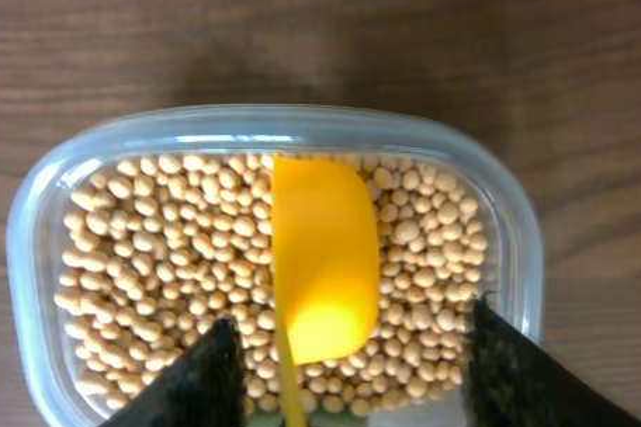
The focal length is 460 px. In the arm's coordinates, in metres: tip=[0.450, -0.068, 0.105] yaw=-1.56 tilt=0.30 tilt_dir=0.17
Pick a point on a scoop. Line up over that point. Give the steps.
Scoop: at (322, 209)
Going straight down, the gripper lands at: (345, 292)
Error right in the picture ≈ -0.008 m
Error up in the picture ≈ 0.024 m
Picture right, in the arm's axes = (cos(yaw), sin(yaw)) = (cos(-1.56), sin(-1.56)) = (0.011, -1.000)
Picture up, in the arm's axes = (-sin(yaw), cos(yaw)) = (1.000, 0.011)
Move = error right * picture right + error up * picture up = -0.008 * (0.011, -1.000) + 0.024 * (1.000, 0.011) = (0.024, 0.008) m
New position = tip + move = (0.450, -0.068) + (0.024, 0.008) = (0.474, -0.060) m
Length of the move = sqrt(0.024^2 + 0.008^2) = 0.025 m
Already lined up (within 0.02 m)? 0.025 >= 0.02, so no
